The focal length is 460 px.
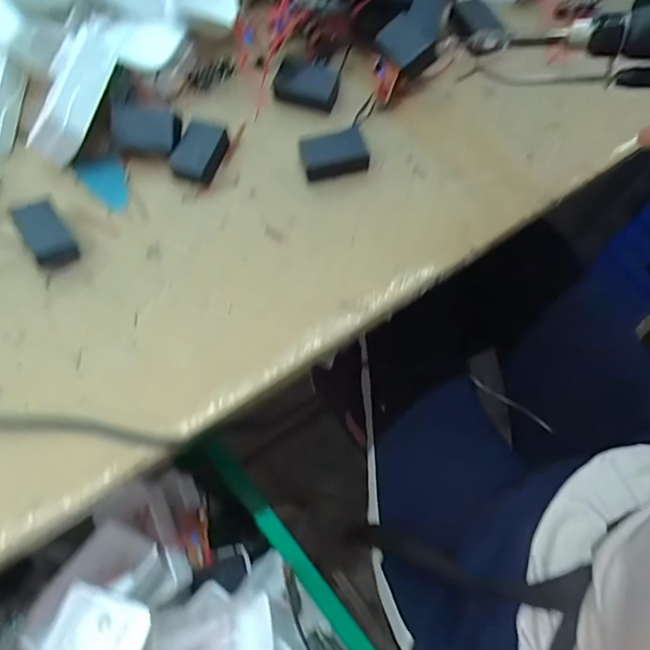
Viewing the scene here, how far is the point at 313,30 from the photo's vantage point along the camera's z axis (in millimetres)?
374

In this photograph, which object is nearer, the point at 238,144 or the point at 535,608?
the point at 535,608

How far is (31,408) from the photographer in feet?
0.92

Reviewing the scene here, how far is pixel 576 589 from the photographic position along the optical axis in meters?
0.29

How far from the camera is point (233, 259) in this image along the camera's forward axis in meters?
0.33

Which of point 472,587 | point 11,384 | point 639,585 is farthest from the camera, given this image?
point 472,587

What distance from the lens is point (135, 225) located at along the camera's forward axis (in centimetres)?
33.4

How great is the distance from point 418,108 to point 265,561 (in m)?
0.42

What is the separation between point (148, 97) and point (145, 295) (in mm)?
160

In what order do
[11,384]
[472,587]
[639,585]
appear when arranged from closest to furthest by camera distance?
[639,585], [11,384], [472,587]

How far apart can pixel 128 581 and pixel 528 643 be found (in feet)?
0.94

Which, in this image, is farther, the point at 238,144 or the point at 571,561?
the point at 238,144

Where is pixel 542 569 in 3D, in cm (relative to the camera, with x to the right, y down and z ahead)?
(14.2, 16.0, 30.3)

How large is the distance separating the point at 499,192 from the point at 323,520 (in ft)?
2.43

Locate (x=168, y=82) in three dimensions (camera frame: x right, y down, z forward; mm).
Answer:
(-123, -190, 364)

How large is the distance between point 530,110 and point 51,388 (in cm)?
38.6

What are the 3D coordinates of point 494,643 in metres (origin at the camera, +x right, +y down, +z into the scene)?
(0.116, 0.217, 0.316)

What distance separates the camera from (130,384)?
11.35 inches

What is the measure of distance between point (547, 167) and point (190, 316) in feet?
0.92

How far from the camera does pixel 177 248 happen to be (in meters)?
0.33

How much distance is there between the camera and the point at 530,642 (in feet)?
0.99

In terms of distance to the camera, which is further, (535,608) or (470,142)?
(470,142)

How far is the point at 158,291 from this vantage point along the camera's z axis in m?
0.32
